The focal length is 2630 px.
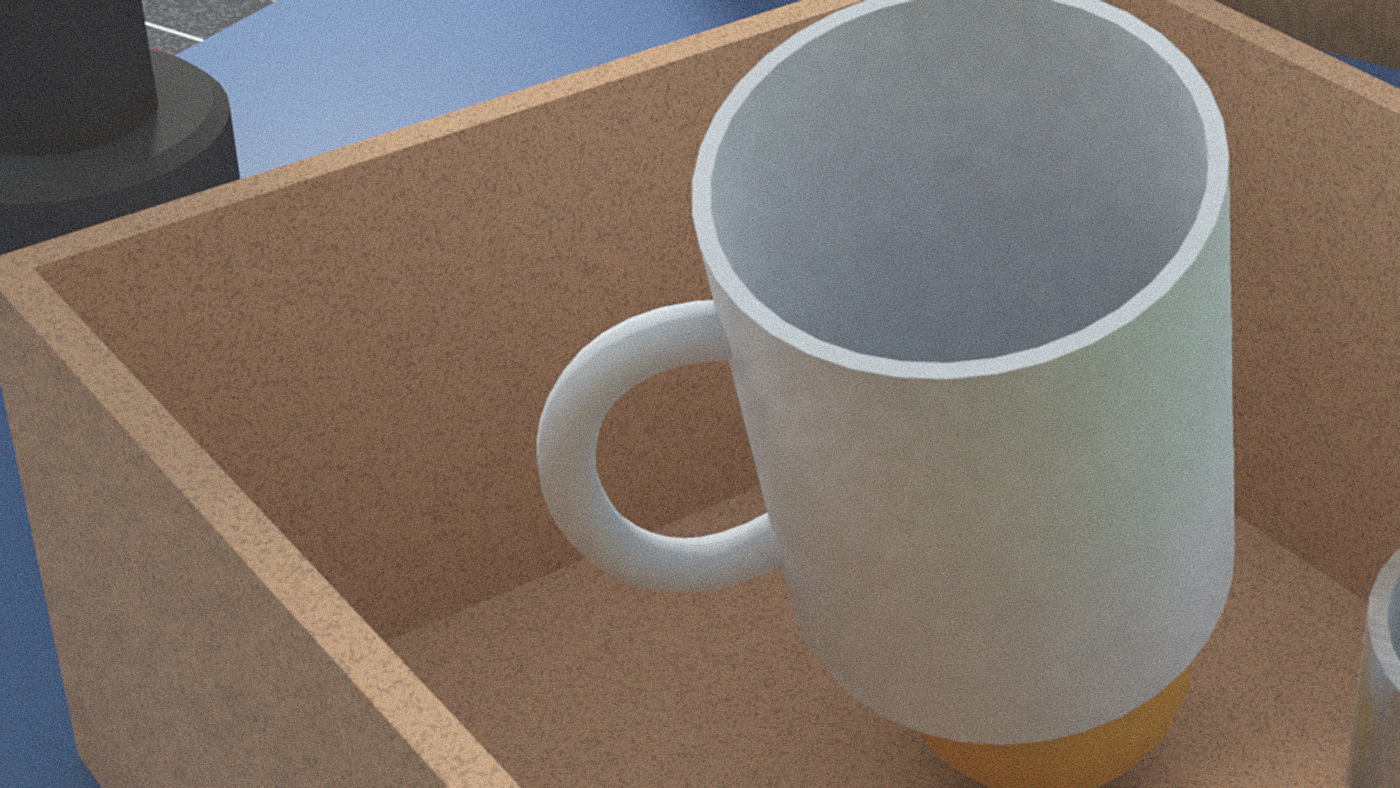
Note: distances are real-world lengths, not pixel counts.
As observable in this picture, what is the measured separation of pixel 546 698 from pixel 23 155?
247mm

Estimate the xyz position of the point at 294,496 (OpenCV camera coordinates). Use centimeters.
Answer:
(-8.4, 2.1, 54.7)

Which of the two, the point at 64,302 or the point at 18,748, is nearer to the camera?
the point at 64,302

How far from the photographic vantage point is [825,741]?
547 mm

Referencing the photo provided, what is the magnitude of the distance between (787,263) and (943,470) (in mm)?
72

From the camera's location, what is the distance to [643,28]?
84.7cm

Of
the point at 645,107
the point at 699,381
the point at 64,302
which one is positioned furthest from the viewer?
the point at 699,381

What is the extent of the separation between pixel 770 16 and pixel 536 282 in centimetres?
7.7

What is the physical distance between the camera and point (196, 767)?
476 millimetres

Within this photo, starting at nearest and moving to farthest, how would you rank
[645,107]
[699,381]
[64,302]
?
[64,302] → [645,107] → [699,381]

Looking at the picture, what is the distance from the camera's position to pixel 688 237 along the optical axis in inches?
22.72

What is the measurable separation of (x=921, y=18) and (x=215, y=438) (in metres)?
0.174

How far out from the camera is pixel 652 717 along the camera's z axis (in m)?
0.555

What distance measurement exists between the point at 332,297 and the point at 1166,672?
0.595ft

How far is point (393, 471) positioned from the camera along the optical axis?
0.559 meters

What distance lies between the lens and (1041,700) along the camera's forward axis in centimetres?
46.4

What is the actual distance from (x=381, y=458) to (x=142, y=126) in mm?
207

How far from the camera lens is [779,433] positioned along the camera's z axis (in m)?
0.428

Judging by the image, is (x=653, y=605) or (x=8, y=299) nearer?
(x=8, y=299)

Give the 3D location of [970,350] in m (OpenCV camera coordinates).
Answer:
(0.053, -0.009, 0.516)

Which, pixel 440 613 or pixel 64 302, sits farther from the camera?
pixel 440 613

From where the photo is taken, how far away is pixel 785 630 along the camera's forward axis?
22.78 inches

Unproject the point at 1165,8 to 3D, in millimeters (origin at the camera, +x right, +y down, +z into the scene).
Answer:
(101, -84, 571)
